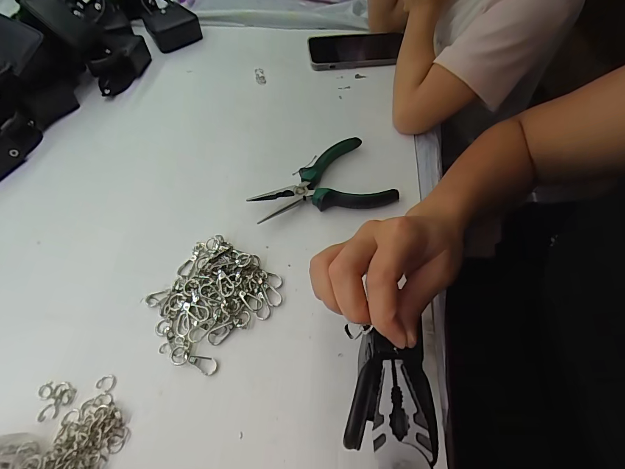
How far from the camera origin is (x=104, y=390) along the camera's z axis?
26.8 centimetres

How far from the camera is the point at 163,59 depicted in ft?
1.64

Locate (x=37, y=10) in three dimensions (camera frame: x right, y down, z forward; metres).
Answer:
(-0.341, -0.277, 0.398)

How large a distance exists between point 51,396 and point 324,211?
0.930 feet

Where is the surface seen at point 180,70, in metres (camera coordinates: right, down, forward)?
(-0.202, -0.252, 0.494)

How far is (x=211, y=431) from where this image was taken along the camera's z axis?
9.98 inches

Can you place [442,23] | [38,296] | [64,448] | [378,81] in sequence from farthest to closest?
[378,81], [442,23], [38,296], [64,448]

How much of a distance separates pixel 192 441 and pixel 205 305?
10.1cm

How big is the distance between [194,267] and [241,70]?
1.093 feet

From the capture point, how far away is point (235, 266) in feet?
1.02

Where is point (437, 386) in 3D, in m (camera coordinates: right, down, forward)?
(0.101, 0.122, 0.264)

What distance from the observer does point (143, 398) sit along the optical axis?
0.873 feet

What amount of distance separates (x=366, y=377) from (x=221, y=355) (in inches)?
5.40

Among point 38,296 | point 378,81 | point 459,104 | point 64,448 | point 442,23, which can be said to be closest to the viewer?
point 64,448

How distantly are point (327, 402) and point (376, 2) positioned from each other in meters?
0.72

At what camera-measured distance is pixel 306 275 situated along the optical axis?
318 millimetres

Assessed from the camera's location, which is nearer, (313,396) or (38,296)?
(313,396)

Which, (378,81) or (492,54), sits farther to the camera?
(378,81)

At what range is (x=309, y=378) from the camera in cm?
27.1

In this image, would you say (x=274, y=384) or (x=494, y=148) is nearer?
(x=274, y=384)

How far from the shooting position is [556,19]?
1.066 feet

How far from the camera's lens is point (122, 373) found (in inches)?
10.87

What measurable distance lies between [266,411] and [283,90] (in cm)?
39.9
